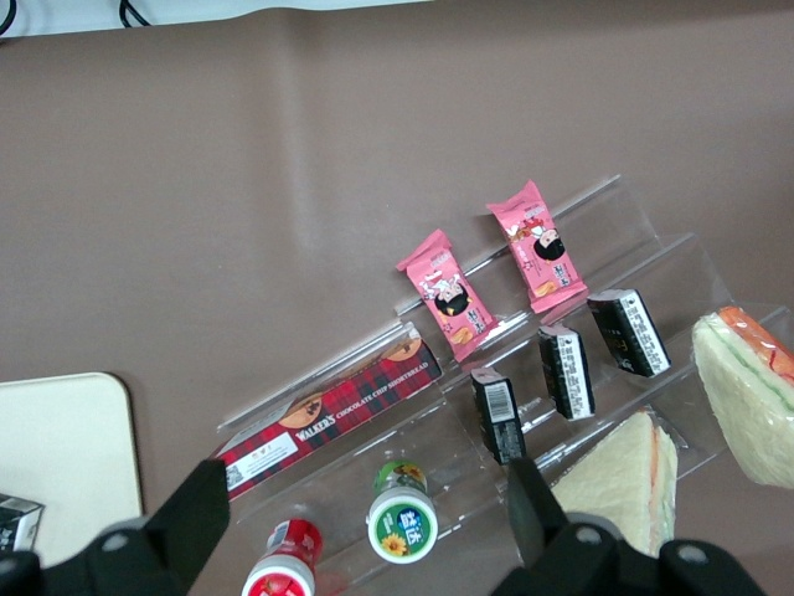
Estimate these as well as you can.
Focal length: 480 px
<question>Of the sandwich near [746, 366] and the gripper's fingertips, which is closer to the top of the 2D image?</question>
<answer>the sandwich near [746, 366]</answer>
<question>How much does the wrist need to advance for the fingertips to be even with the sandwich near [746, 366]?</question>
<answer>about 19.9 cm</answer>
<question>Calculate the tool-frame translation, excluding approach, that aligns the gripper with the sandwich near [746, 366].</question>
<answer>right 26.5 cm, then down 2.3 cm</answer>
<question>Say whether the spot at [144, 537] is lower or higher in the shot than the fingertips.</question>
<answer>lower</answer>
